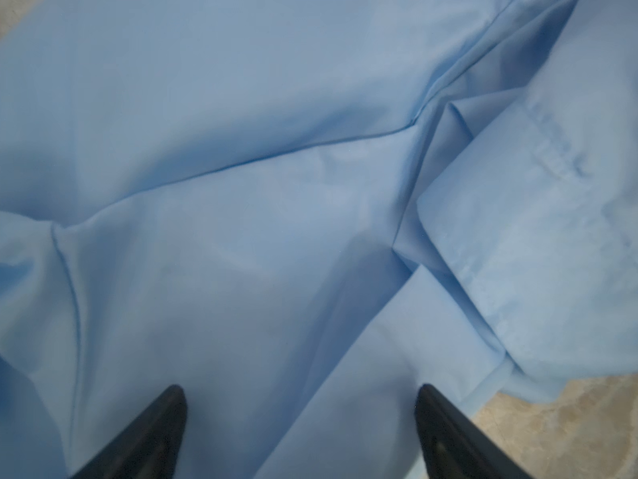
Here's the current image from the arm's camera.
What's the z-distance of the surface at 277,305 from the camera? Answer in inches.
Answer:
4.4 in
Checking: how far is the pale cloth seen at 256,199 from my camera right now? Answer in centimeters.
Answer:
11.4 cm
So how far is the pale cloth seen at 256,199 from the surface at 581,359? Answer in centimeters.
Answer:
13.3 cm
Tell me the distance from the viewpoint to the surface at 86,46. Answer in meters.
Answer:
0.117 m
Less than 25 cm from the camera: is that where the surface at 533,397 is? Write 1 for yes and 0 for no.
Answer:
1
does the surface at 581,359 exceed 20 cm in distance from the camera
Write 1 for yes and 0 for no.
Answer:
0
